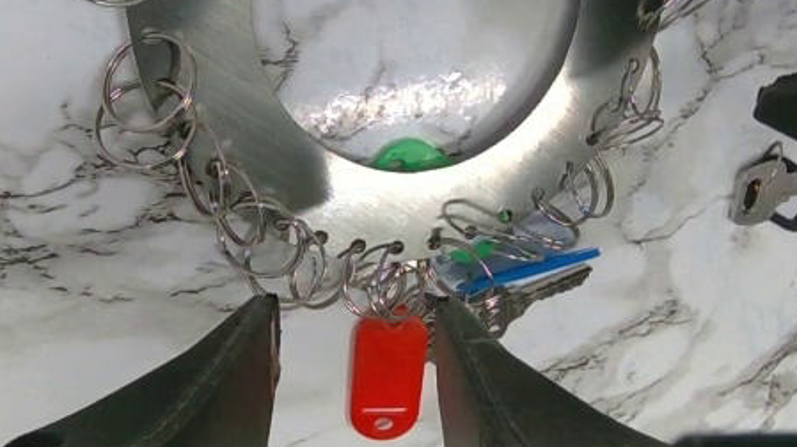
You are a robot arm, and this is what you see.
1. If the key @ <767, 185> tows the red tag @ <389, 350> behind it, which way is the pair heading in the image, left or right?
right
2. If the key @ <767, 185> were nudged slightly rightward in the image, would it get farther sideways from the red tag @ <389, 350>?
yes
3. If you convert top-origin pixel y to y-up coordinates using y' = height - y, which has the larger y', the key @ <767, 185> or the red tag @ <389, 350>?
the key
